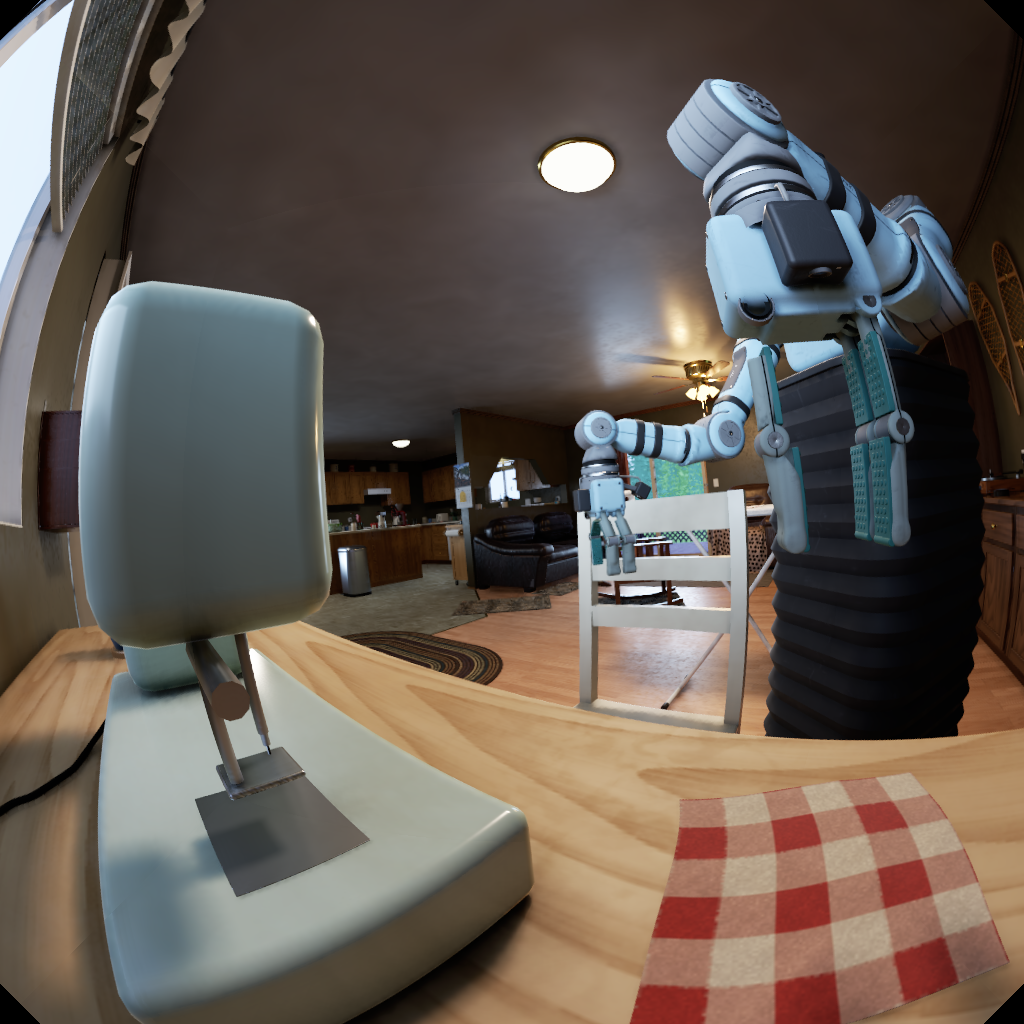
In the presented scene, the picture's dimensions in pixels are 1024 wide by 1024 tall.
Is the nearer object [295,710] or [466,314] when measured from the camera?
[295,710]

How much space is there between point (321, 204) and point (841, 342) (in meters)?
2.07

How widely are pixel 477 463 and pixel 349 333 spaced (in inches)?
118.55

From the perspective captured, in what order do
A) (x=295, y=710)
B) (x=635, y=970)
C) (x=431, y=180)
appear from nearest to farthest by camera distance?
(x=635, y=970), (x=295, y=710), (x=431, y=180)

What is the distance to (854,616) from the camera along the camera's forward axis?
415 millimetres

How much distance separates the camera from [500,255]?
207.9 cm

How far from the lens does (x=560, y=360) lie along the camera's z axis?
3944 millimetres

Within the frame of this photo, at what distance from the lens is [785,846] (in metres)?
0.13

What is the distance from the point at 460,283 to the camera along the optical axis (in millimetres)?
2351

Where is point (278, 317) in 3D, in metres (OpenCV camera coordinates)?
(-0.079, -0.066, 0.116)

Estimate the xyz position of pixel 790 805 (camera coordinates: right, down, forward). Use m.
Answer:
(0.160, 0.169, 0.161)

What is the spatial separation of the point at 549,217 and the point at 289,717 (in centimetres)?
224.4

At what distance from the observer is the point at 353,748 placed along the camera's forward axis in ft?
0.64

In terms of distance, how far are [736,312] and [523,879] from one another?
27.4cm

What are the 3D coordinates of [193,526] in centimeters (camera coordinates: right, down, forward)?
(-9.0, 0.4, 9.5)

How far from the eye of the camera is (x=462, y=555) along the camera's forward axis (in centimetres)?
574.8

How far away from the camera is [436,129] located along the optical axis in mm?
1098

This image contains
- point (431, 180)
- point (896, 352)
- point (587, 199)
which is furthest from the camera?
point (587, 199)

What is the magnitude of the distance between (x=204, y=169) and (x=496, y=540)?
4782 mm

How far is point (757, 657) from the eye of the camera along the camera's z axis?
2.01 meters

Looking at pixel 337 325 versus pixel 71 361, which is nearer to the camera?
pixel 71 361

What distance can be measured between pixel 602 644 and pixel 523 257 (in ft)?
8.24

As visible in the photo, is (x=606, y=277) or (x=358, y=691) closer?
(x=358, y=691)
